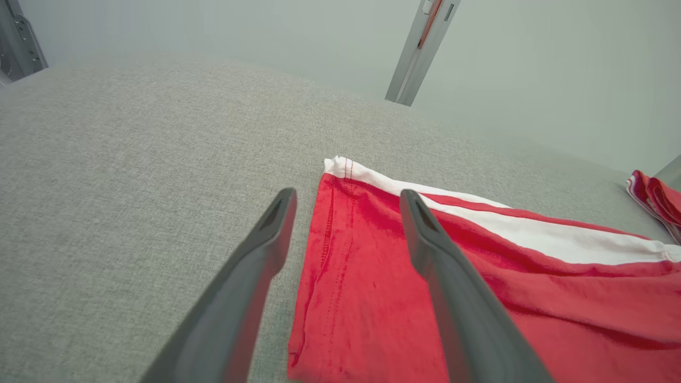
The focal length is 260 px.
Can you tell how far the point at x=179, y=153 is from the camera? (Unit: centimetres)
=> 21.3 cm from the camera.
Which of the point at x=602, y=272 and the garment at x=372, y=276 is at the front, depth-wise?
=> Closer: the garment at x=372, y=276
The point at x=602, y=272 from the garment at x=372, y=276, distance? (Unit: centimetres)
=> They're about 20.4 cm apart.
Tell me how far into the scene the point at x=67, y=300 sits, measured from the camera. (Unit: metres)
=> Depth: 0.128 m.
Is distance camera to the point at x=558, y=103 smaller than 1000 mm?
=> yes
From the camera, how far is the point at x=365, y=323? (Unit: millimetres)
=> The camera is 147 mm from the point at x=365, y=323.
